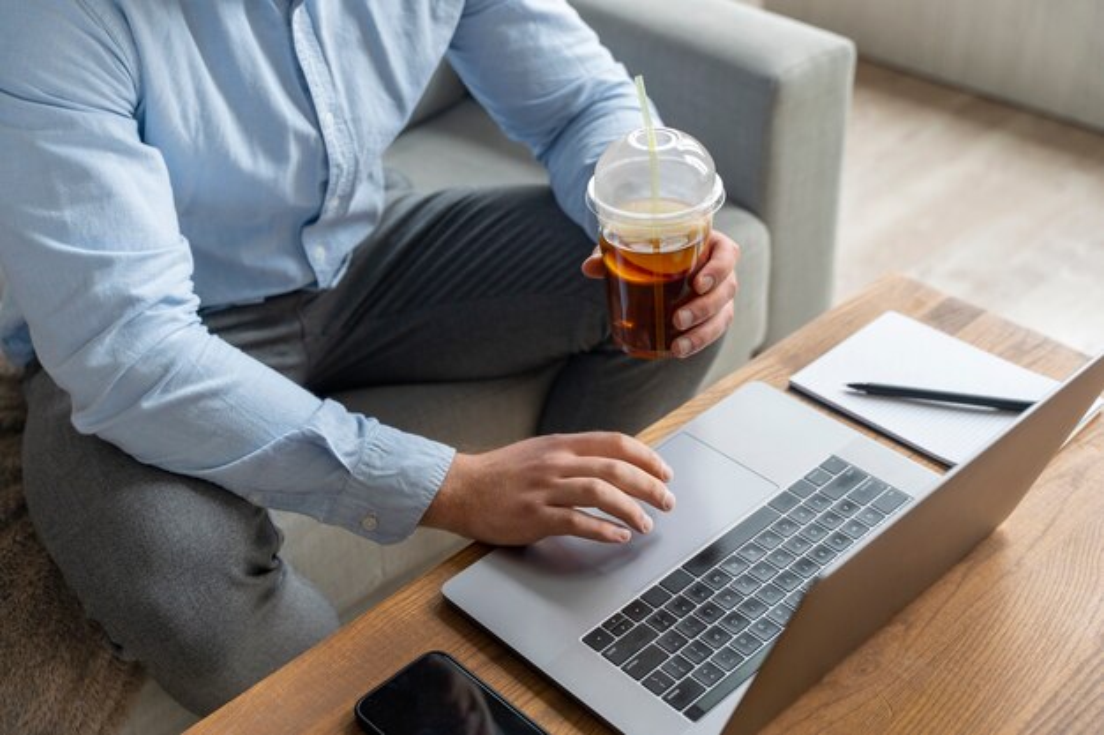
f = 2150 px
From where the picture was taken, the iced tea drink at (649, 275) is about 153 centimetres away.
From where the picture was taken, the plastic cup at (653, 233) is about 148 centimetres away.
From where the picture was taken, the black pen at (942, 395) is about 157 centimetres away.
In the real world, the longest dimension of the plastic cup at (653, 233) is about 16 centimetres.
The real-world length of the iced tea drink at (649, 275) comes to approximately 11 centimetres.
